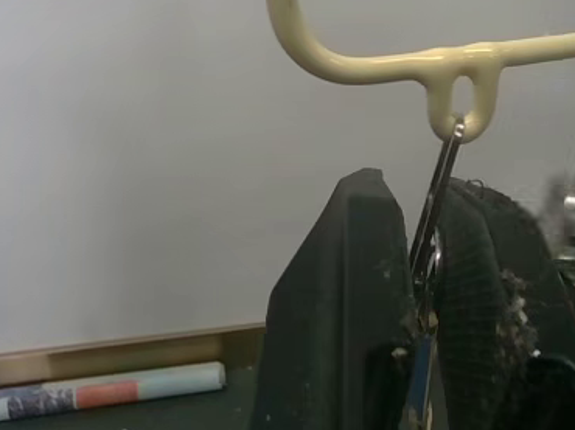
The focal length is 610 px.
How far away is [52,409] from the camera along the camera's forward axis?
0.885 m

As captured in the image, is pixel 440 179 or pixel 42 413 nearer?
pixel 440 179

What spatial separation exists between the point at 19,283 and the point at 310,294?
867 millimetres

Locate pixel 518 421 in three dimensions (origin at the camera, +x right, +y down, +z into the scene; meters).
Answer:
(0.025, 0.022, 0.065)

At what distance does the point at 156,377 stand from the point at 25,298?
204 mm

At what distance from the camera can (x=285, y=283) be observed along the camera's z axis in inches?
3.00

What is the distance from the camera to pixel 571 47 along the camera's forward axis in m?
0.112

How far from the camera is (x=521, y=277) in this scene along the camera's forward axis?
7.0cm

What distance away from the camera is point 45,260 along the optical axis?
0.842 meters

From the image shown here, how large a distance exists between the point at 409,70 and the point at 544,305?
0.050m

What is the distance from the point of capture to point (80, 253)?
84.2 cm

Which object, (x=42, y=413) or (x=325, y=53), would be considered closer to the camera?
(x=325, y=53)

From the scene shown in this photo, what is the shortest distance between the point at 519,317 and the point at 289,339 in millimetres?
25

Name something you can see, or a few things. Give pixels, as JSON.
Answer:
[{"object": "clip", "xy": [423, 300]}]

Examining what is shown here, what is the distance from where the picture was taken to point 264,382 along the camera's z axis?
0.213 ft

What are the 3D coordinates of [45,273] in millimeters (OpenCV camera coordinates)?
(-314, 75, 855)

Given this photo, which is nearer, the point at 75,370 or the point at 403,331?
the point at 403,331

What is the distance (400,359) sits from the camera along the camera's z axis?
6.5 centimetres
